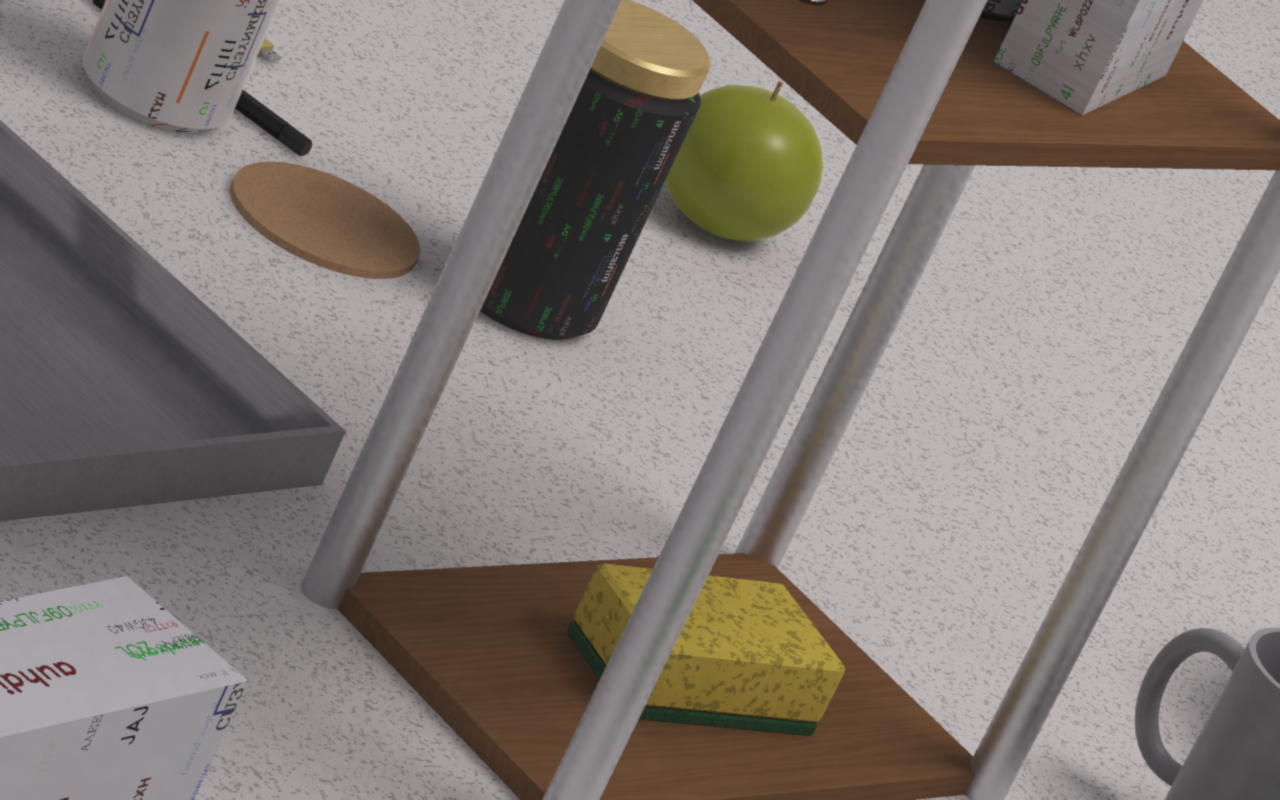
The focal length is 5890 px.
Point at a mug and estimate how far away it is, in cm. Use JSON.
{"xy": [1232, 727], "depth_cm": 235.2}
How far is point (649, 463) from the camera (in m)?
2.519
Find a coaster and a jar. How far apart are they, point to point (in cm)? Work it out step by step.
Coaster: pixel (325, 220), depth: about 258.8 cm
Jar: pixel (601, 177), depth: about 254.0 cm
Offset in the image plane: about 12.3 cm
Depth offset = 258.8 - 254.0 = 4.8 cm
Straight-line distance = sqrt(offset in the image plane^2 + depth offset^2) = sqrt(12.3^2 + 4.8^2) = 13.2 cm
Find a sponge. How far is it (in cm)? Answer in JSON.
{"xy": [720, 653], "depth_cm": 229.3}
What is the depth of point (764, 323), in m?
2.695
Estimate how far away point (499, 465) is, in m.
2.459
